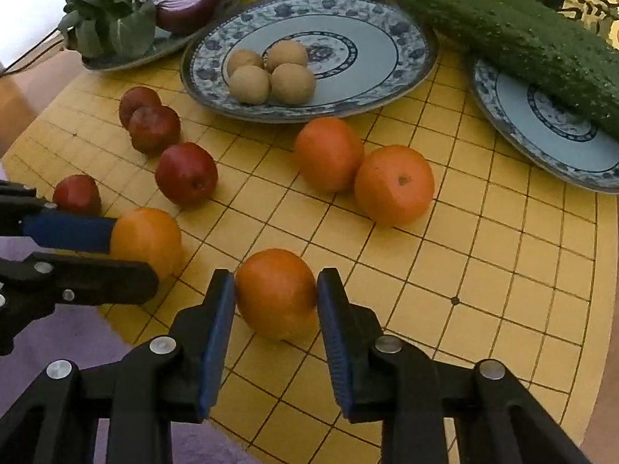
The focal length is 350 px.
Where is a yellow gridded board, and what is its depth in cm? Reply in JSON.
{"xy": [524, 247], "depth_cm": 13.1}
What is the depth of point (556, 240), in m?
0.127
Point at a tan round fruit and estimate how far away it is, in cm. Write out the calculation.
Location: (291, 81)
Edge pixels: (270, 84), (315, 84)
Span in pixels = 315 - 270 = 45 px
Real span ~ 2.4 cm
Distance from the camera = focal length * real span / span in pixels = 350 * 2.4 / 45 = 18.7 cm
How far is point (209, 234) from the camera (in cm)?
16.8
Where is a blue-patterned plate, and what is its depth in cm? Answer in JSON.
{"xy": [369, 53], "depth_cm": 22.0}
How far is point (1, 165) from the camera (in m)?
0.249
